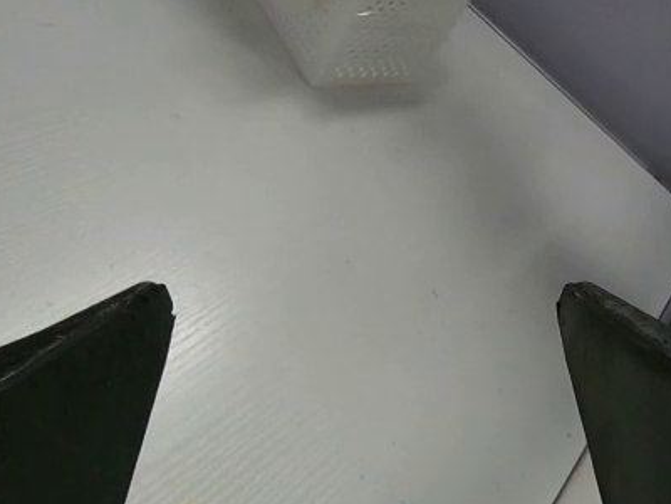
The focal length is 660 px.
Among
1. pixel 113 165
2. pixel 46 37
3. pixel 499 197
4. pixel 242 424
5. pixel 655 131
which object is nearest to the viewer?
pixel 242 424

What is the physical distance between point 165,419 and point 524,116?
0.471 m

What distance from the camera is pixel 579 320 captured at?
0.136 meters

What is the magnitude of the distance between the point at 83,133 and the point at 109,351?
0.323m

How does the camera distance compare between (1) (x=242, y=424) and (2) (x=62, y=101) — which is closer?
(1) (x=242, y=424)

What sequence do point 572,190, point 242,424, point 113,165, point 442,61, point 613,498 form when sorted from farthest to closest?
point 442,61
point 572,190
point 113,165
point 242,424
point 613,498

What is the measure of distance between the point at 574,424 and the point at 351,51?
323 mm

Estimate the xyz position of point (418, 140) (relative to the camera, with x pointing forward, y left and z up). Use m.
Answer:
(0.550, -0.071, 0.095)

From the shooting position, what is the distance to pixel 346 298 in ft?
1.380

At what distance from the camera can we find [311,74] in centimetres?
53.2

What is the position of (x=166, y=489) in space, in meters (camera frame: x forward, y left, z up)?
(0.314, 0.077, -0.109)

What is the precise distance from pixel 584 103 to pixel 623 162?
11.4 centimetres

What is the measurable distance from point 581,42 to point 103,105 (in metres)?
0.547

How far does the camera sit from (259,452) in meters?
0.341

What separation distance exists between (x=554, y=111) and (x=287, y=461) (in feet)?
1.618

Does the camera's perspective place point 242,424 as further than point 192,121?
No

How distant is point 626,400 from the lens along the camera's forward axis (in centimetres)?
10.8

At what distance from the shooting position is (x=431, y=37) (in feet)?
1.817

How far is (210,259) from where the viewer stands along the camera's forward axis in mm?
397

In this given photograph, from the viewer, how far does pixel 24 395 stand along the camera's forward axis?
9.7 cm

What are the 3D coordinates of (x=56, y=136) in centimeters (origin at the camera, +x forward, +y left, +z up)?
(40.4, 16.7, 6.9)

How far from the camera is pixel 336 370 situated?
38.7 centimetres

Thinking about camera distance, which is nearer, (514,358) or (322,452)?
(322,452)
